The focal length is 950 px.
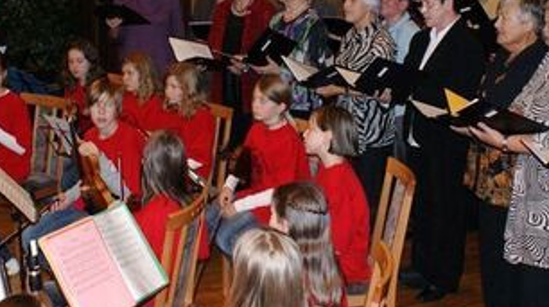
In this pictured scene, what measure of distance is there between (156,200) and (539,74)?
149 centimetres

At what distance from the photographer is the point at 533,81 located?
3.53m

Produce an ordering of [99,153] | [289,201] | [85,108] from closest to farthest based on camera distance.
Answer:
1. [289,201]
2. [99,153]
3. [85,108]

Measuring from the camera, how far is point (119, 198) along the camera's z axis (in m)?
4.10

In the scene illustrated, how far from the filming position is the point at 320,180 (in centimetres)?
369

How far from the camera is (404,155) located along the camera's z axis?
489 cm

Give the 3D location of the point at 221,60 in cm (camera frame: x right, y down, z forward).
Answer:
(-30, -53, 536)

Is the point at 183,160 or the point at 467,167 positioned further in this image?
the point at 467,167

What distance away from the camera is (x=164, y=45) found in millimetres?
6136

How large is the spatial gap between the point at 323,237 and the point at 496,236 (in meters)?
1.29

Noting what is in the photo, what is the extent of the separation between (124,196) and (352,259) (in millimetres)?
1102

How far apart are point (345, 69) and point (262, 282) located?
2343 mm

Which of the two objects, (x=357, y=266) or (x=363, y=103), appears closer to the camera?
(x=357, y=266)

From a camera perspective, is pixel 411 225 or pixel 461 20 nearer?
pixel 461 20

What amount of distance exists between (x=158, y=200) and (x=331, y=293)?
0.94 m

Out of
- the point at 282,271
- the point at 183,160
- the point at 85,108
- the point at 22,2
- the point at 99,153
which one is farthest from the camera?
the point at 22,2

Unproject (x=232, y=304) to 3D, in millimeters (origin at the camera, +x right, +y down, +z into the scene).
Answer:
(-105, 371, 2382)

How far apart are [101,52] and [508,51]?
4.64 metres

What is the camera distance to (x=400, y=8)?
16.1 ft

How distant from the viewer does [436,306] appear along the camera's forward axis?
15.3 ft

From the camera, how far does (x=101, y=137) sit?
4476 millimetres

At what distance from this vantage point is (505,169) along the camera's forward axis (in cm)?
377

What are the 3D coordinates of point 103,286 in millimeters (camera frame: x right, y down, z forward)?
(-488, 376, 2732)
